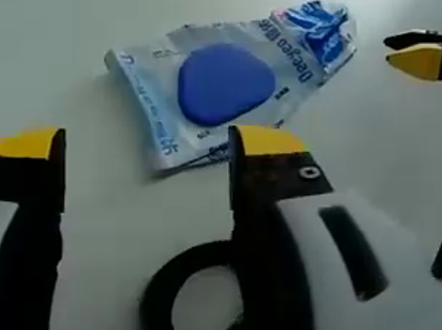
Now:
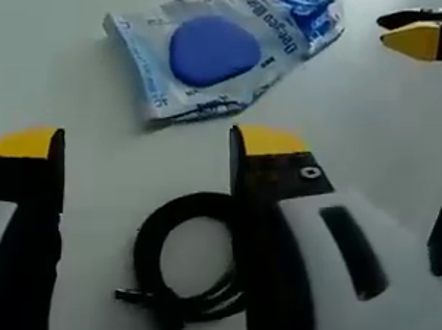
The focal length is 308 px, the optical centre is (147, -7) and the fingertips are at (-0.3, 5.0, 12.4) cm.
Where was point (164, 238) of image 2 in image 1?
[176, 294]
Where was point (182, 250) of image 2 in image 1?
[193, 309]
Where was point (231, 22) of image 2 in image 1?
[243, 49]
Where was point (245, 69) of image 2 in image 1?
[258, 102]
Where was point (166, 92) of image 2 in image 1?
[176, 137]
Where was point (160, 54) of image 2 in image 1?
[168, 91]
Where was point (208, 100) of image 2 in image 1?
[221, 141]
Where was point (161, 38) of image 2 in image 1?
[169, 72]
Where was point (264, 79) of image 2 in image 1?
[278, 113]
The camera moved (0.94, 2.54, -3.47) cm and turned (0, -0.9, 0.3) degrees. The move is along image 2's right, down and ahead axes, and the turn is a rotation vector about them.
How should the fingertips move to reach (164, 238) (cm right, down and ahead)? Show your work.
Match in image 1: (176, 294)
Lens distortion: too large to triangulate
Depth by eye ~ 16.8 cm
Right of the camera ~ 1.2 cm
Down from the camera ~ 17.5 cm
From the fingertips = (right, down, depth) - fingertips = (1.2, 17.5, 16.8) - (-0.3, 5.0, 12.4) = (1.5, 12.5, 4.4) cm
Would the fingertips close on that exact spot? no
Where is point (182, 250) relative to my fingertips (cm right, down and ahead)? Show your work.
Match in image 1: (193, 309)
Lens distortion: too large to triangulate
Depth by eye ~ 16.4 cm
Right of the camera ~ 2.5 cm
Down from the camera ~ 18.6 cm
From the fingertips = (right, down, depth) - fingertips = (2.5, 18.6, 16.4) - (-0.3, 5.0, 12.4) = (2.8, 13.6, 4.0) cm
Would the fingertips close on that exact spot? no
